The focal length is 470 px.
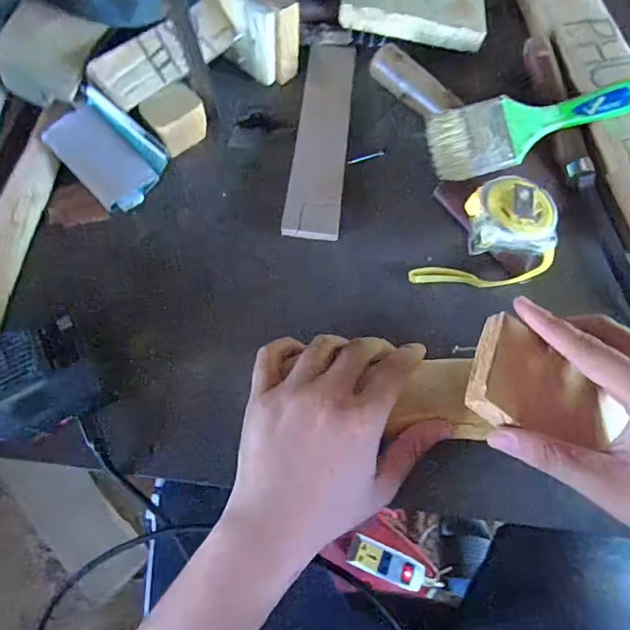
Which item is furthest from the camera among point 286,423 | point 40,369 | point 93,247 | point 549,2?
point 549,2

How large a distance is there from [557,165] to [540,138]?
0.030 meters

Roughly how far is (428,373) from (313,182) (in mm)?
202

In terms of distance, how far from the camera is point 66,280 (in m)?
0.364

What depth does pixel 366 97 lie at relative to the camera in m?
0.454

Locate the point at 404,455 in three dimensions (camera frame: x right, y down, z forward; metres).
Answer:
(0.057, 0.089, 0.295)

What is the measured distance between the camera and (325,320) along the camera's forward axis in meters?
0.377

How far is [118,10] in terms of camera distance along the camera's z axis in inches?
15.54

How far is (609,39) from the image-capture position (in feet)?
1.450

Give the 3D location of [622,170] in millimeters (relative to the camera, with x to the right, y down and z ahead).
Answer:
(265, -124, 394)

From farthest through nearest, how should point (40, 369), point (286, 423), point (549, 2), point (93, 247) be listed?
point (549, 2)
point (93, 247)
point (40, 369)
point (286, 423)

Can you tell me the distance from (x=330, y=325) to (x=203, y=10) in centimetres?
30.2

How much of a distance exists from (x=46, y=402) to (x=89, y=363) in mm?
36

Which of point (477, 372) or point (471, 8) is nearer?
point (477, 372)

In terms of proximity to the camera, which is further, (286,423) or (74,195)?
(74,195)

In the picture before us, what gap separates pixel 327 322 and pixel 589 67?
348mm

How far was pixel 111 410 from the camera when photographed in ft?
1.117

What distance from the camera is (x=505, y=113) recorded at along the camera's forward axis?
40.3 cm

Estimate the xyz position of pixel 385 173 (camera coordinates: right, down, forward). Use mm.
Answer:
(66, -131, 428)

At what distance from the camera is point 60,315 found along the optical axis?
34.5 cm

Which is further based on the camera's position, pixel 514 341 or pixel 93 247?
pixel 93 247

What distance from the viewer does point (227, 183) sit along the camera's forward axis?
1.360ft

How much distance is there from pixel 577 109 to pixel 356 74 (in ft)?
0.680
